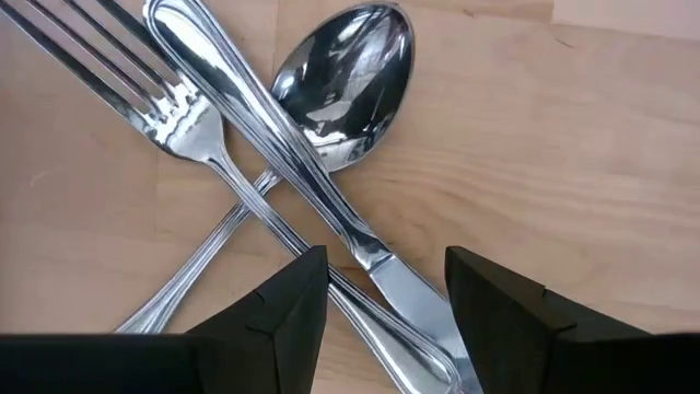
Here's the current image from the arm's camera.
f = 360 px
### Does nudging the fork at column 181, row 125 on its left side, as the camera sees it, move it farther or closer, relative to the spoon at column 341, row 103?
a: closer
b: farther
a

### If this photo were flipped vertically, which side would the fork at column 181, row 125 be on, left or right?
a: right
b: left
b

